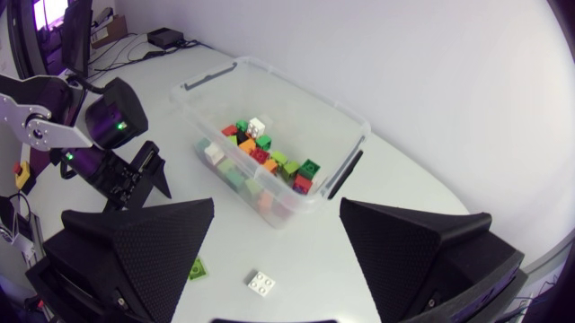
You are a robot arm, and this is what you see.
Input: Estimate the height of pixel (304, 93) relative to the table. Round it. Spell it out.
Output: Sixteen centimetres.
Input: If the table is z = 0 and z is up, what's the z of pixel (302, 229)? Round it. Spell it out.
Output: Zero centimetres.
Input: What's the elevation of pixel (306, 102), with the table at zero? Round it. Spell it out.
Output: Fifteen centimetres.
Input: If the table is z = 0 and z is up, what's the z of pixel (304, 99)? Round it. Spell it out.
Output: Fifteen centimetres.
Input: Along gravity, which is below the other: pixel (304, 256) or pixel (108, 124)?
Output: Pixel (304, 256).
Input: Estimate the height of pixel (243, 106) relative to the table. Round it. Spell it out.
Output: Seven centimetres.
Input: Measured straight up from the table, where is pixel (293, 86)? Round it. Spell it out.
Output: Sixteen centimetres.
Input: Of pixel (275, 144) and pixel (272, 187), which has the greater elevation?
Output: Pixel (272, 187).
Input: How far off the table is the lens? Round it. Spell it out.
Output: Thirty-five centimetres.
